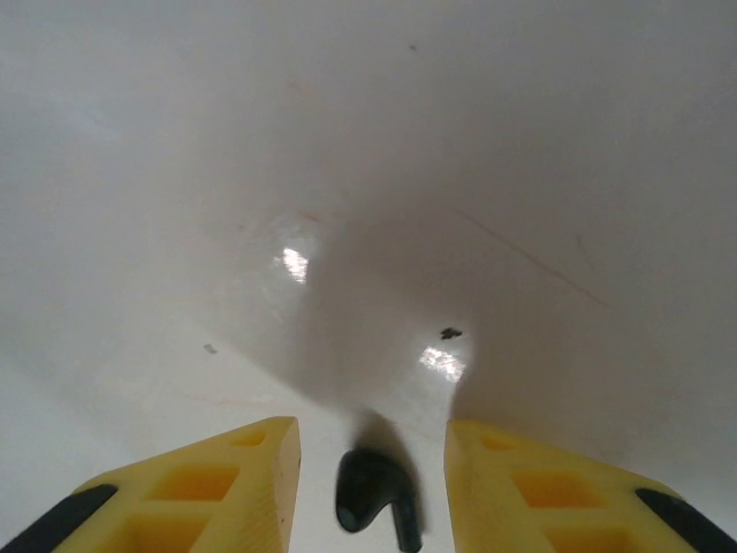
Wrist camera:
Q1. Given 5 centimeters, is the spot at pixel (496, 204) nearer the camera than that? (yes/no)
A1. No

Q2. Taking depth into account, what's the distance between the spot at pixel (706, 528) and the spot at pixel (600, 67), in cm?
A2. roughly 6.0 centimeters

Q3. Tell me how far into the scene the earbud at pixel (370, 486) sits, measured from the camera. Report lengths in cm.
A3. Depth: 9.3 centimeters.

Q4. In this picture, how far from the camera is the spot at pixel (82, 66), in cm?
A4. The spot at pixel (82, 66) sits about 8.2 centimeters away.

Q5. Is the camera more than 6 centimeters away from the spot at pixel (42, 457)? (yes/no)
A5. Yes

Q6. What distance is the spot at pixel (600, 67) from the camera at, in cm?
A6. About 6.1 centimeters.

